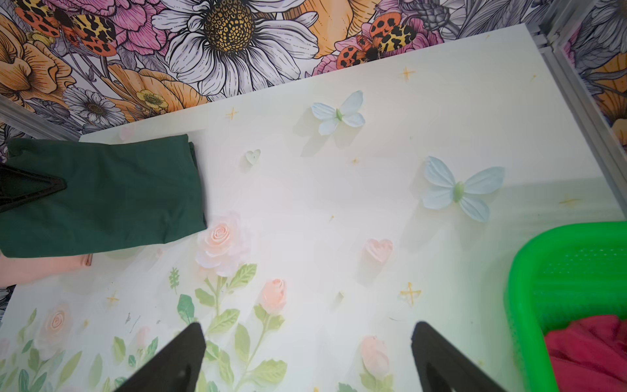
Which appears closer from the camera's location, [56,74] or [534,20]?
[534,20]

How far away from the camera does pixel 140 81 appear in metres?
0.506

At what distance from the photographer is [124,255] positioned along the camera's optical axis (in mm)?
443

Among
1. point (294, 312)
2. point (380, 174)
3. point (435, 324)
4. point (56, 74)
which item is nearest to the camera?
point (435, 324)

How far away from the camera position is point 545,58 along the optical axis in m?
0.371

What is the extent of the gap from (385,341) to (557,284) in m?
0.204

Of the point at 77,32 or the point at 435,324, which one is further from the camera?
the point at 77,32

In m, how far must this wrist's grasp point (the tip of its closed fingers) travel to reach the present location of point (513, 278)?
0.207

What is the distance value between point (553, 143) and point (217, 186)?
0.554 metres

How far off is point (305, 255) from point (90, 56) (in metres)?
0.582

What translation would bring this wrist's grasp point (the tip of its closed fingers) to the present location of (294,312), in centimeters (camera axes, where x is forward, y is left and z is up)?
(23.1, 2.0, -9.8)

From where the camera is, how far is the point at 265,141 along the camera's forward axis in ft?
1.481

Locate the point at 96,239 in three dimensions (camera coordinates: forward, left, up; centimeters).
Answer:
(40.0, 38.7, -5.8)

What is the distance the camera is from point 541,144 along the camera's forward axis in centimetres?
32.0

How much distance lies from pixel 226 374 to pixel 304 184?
0.298 meters

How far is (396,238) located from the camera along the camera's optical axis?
0.324 m

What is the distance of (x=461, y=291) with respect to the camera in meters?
0.281

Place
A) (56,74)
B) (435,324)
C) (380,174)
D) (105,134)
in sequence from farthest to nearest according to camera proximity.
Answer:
1. (105,134)
2. (56,74)
3. (380,174)
4. (435,324)

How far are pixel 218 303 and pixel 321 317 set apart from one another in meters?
0.172

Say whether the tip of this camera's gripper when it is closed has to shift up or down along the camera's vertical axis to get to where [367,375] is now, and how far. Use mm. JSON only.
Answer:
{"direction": "down", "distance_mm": 151}

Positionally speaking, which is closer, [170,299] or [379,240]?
[379,240]

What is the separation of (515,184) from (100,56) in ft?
2.559

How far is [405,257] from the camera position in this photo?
313 mm

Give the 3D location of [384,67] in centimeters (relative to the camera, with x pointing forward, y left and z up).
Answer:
(44.4, -15.6, 25.9)

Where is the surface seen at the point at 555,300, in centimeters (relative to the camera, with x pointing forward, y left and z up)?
(25.2, -28.7, -10.3)

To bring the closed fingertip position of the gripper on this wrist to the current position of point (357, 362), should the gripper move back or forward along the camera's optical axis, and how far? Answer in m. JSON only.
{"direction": "forward", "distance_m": 0.190}

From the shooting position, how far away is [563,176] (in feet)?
0.978
